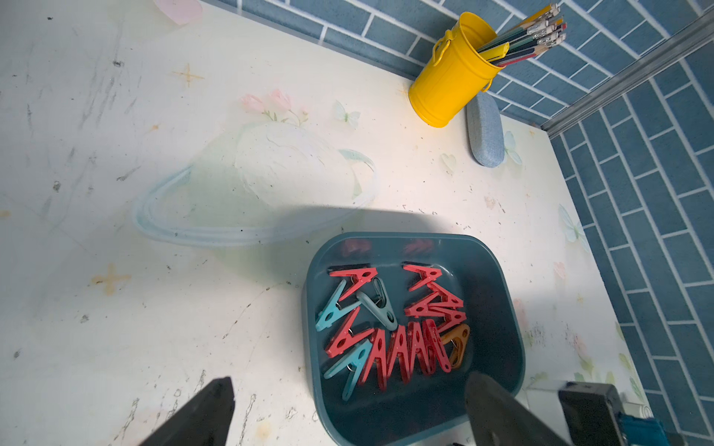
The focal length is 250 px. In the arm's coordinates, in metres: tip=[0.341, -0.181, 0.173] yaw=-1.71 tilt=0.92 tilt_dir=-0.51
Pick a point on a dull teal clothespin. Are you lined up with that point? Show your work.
Dull teal clothespin: at (353, 359)
Where the gripper would land if lowered straight down: (273, 355)
Offset right in the image ≈ 0.076 m
Offset up in the image ≈ -0.005 m
Image right, in the arm's axes = (cos(yaw), sin(yaw)) = (cos(-1.71), sin(-1.71)) = (-0.139, -0.990)
Image up, in the arm's axes = (-sin(yaw), cos(yaw)) = (0.990, -0.139)
Move = offset right · image right + offset up · image up = 0.076 · (-0.139, -0.990) + (-0.005) · (0.990, -0.139) = (-0.016, -0.075) m
New position = tip + move = (0.341, -0.181) + (-0.016, -0.075) = (0.325, -0.256) m
Length of the move = √((-0.016)² + (-0.075)²) = 0.077 m
Lined up (within 0.02 m)? 0.077 ≥ 0.02, so no
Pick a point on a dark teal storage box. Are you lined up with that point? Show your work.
Dark teal storage box: at (400, 415)
Where the gripper would land if lowered straight down: (273, 355)
Offset right in the image ≈ 0.118 m
Offset up in the image ≈ -0.051 m
Image right, in the arm's axes = (cos(yaw), sin(yaw)) = (cos(-1.71), sin(-1.71)) = (-0.139, -0.990)
Image up, in the arm's axes = (-sin(yaw), cos(yaw)) = (0.990, -0.139)
Move = offset right · image right + offset up · image up = 0.118 · (-0.139, -0.990) + (-0.051) · (0.990, -0.139) = (-0.067, -0.110) m
New position = tip + move = (0.341, -0.181) + (-0.067, -0.110) = (0.274, -0.291) m
Length of the move = √((-0.067)² + (-0.110)²) = 0.129 m
Lined up (within 0.02 m)? 0.129 ≥ 0.02, so no
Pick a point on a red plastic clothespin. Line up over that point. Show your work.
Red plastic clothespin: at (430, 274)
Where the gripper would land if lowered straight down: (273, 355)
Offset right in the image ≈ 0.185 m
Offset up in the image ≈ 0.084 m
Image right, in the arm's axes = (cos(yaw), sin(yaw)) = (cos(-1.71), sin(-1.71)) = (-0.139, -0.990)
Image up, in the arm's axes = (-sin(yaw), cos(yaw)) = (0.990, -0.139)
Move = offset right · image right + offset up · image up = 0.185 · (-0.139, -0.990) + 0.084 · (0.990, -0.139) = (0.057, -0.195) m
New position = tip + move = (0.341, -0.181) + (0.057, -0.195) = (0.398, -0.376) m
Length of the move = √(0.057² + (-0.195)²) = 0.203 m
Lined up to begin with (within 0.02 m)? 0.203 ≥ 0.02, so no
